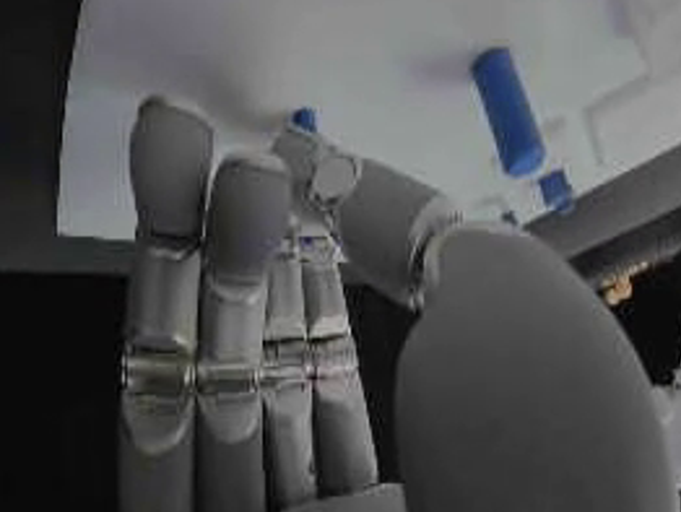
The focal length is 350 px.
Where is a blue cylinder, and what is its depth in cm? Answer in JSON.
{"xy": [508, 107], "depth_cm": 11.0}
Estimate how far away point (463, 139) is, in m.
0.18
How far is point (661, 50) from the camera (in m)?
0.13
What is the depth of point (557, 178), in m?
0.23
